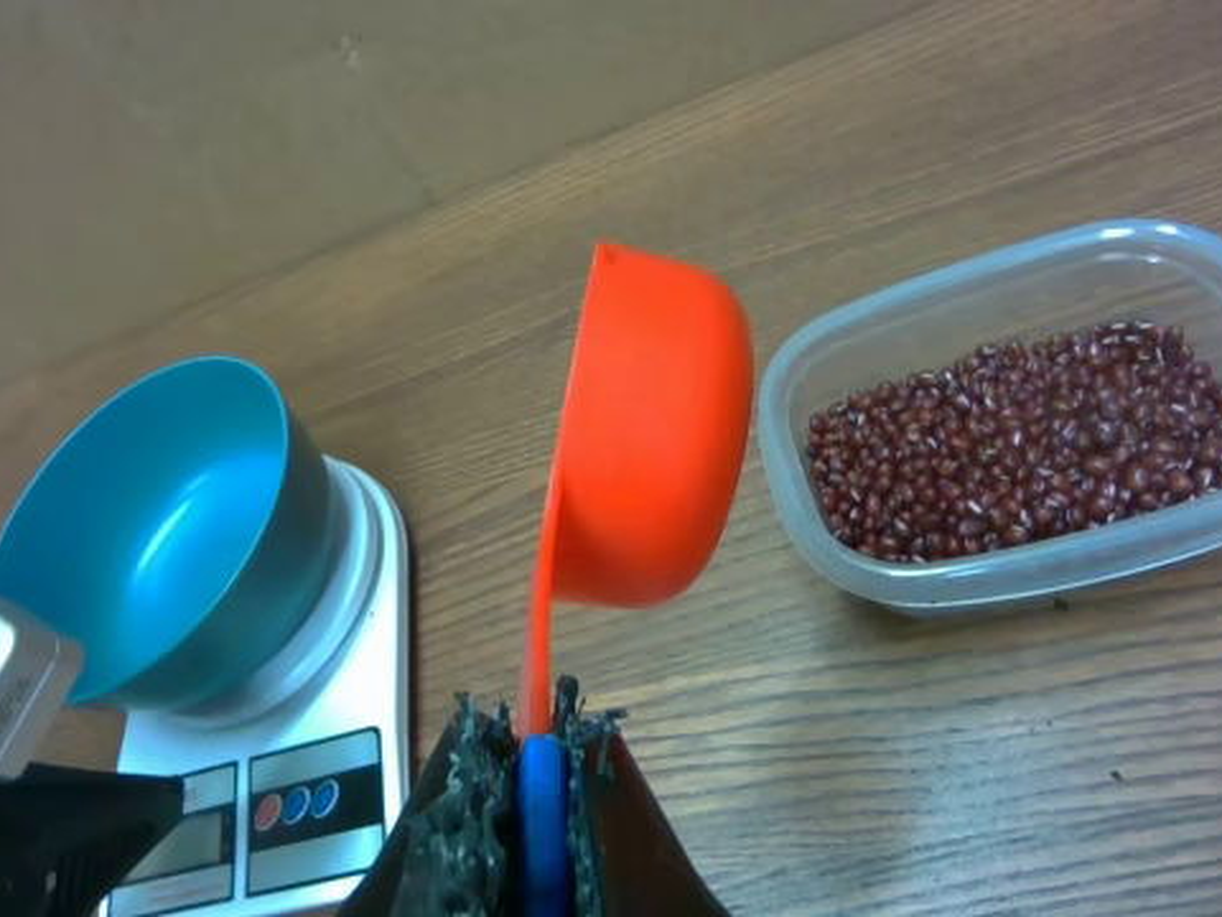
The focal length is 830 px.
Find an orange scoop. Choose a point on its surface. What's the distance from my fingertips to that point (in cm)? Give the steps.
Where the fingertips would meet: at (556, 758), depth ≈ 9.5 cm
Orange scoop: at (658, 390), depth ≈ 12.0 cm
Ahead = object depth - fingertip depth = 12.0 - 9.5 = 2.5 cm
Right of the fingertips ≈ 1.5 cm
Down from the fingertips ≈ -4.4 cm
Straight-line distance = √(ahead² + right² + down²) = √(2.5² + 1.5² + (-4.4)²) = 5.3 cm
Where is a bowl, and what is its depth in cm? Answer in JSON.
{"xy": [1129, 268], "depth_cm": 28.2}
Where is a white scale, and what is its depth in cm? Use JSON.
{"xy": [286, 752], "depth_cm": 35.7}
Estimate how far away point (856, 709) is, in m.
0.299
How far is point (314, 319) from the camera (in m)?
0.562
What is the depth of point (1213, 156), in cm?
36.4
